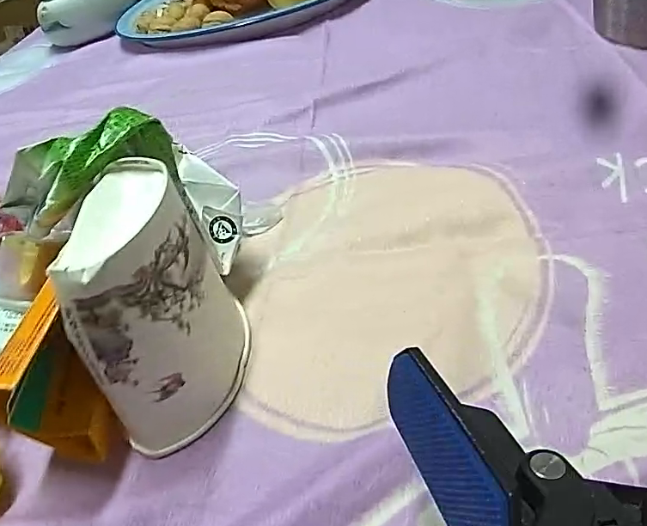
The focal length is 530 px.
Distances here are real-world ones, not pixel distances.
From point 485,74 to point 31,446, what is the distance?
0.346m

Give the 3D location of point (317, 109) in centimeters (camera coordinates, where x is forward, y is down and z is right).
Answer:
(33.9, -10.0, -0.2)

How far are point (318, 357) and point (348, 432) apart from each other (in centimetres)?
3.5

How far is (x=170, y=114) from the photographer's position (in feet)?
1.232

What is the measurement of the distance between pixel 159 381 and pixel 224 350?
0.094 feet

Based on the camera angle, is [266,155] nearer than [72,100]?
Yes

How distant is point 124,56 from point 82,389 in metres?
0.455

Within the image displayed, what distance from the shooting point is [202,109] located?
371 mm

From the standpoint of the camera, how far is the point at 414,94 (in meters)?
0.334

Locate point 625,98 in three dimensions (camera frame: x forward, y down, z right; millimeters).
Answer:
(294, -96, 204)

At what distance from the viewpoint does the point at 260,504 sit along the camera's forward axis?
159 millimetres

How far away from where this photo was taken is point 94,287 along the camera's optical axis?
13.3 cm

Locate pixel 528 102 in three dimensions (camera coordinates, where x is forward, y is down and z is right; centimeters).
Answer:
(30.6, -9.5, 13.4)

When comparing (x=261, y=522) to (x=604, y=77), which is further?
(x=604, y=77)

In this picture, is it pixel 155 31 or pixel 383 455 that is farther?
pixel 155 31

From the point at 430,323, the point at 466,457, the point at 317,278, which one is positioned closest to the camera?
the point at 466,457

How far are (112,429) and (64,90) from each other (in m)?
0.422

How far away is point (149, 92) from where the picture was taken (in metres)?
0.416

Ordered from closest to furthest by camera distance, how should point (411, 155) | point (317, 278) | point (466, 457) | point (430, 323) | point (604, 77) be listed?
point (466, 457) → point (430, 323) → point (317, 278) → point (411, 155) → point (604, 77)

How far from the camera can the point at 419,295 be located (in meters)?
0.215

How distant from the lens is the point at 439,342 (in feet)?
0.645

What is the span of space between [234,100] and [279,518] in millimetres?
300

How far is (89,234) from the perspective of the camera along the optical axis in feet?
0.460
